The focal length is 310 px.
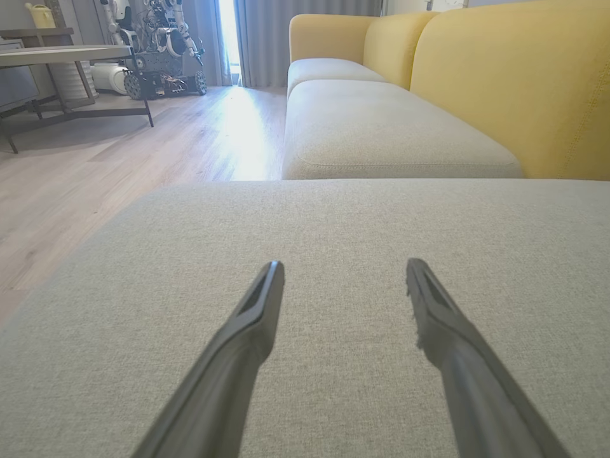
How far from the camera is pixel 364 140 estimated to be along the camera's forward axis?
2.361 ft

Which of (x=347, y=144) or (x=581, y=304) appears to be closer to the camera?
(x=581, y=304)

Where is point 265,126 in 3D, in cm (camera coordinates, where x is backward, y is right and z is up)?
(-225.4, -26.8, 72.0)

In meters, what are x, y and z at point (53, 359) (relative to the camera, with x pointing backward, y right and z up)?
(-0.242, -0.188, -0.098)

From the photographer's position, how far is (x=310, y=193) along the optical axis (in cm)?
45.0

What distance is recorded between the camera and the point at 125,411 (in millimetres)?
203

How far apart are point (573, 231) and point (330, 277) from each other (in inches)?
11.80

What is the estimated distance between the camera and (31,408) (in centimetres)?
21.0

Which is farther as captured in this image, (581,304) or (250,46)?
(250,46)

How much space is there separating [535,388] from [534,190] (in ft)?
1.162

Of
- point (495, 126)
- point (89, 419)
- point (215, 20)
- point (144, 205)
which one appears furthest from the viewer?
point (215, 20)

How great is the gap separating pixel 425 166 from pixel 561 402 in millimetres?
555

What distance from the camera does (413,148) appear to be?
696 mm

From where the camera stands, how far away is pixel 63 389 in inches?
8.66

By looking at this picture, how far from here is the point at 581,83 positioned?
1.874ft

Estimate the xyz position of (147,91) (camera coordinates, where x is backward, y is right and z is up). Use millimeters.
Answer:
(-3007, -1421, 1241)

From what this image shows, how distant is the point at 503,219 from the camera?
356mm

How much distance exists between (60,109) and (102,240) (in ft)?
9.254

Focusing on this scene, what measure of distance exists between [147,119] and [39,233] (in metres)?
1.491

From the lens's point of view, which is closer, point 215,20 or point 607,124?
point 607,124

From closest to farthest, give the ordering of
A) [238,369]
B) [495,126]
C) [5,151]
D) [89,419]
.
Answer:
[238,369], [89,419], [495,126], [5,151]

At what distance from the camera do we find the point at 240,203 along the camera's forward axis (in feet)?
1.422

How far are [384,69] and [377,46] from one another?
0.321m
